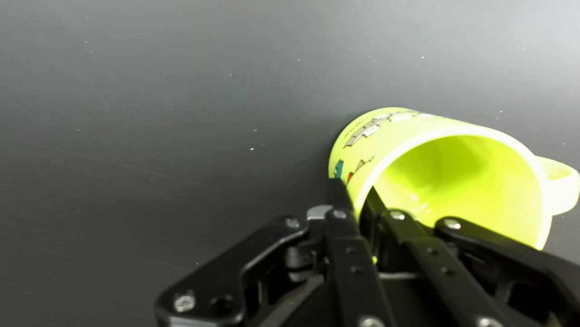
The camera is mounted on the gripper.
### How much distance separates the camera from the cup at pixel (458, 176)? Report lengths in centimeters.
19

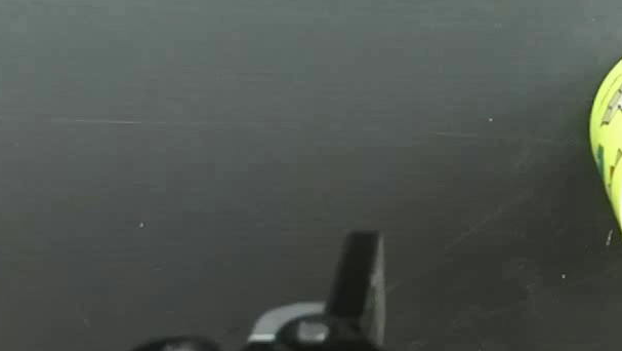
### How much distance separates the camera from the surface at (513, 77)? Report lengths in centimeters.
33

